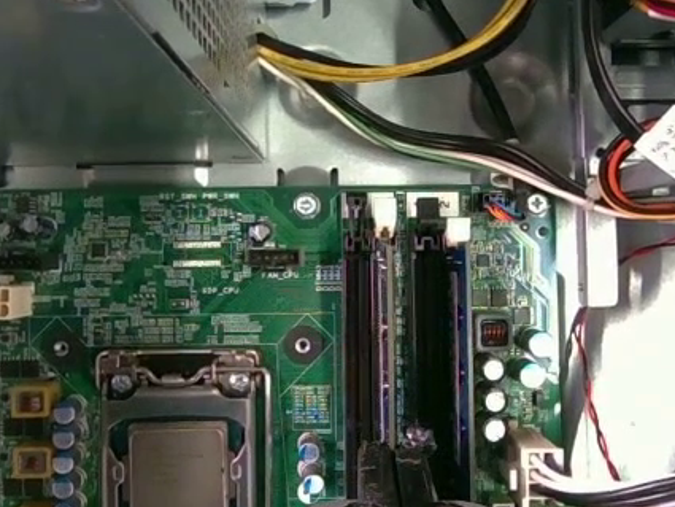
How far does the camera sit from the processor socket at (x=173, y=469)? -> ~194 millimeters
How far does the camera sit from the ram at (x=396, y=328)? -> ~195 millimeters
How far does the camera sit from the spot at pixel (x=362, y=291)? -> ~196 millimeters
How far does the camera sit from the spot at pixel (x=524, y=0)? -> ~146 millimeters
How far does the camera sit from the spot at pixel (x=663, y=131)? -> ~126 millimeters
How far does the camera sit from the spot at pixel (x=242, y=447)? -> ~195 millimeters
